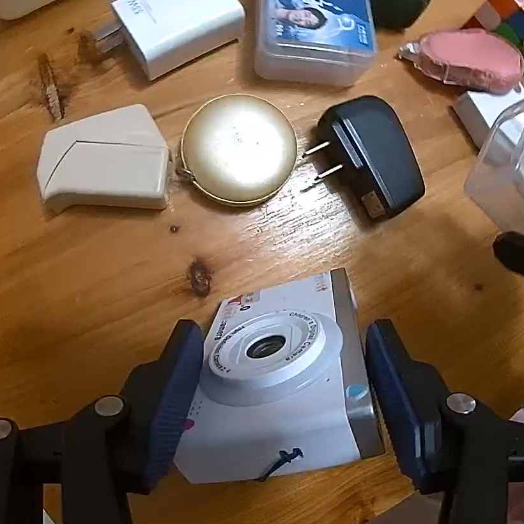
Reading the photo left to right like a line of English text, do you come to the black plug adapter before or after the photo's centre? after
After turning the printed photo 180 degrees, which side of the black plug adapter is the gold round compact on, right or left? right
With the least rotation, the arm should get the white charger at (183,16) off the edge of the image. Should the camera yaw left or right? right
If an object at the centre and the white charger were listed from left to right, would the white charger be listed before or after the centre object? before
